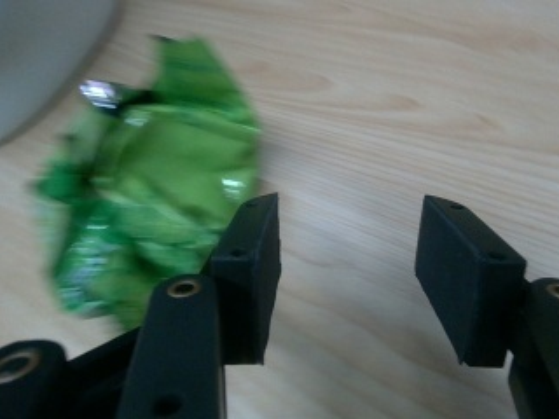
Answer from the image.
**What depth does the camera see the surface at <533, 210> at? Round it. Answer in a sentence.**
The surface at <533, 210> sits about 14cm away.

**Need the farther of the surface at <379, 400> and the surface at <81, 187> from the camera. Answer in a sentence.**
The surface at <81, 187> is more distant.

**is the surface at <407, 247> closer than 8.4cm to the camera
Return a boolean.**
false

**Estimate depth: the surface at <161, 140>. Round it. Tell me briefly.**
Approximately 15cm.

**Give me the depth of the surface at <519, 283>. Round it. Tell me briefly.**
Approximately 7cm.

